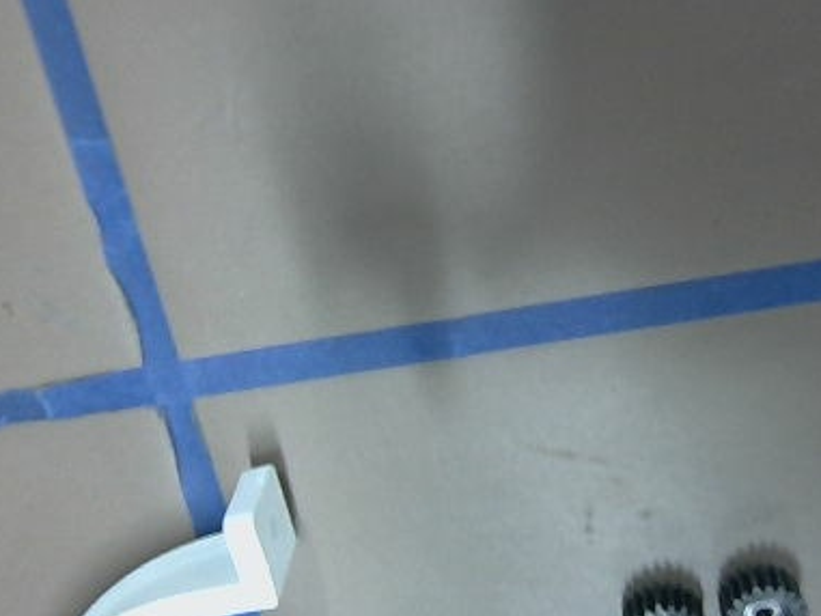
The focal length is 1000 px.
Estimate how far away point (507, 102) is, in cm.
23.0
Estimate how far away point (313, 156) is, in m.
0.233
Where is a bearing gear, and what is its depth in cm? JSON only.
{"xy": [763, 608], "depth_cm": 26.4}
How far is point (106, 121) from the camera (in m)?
0.229
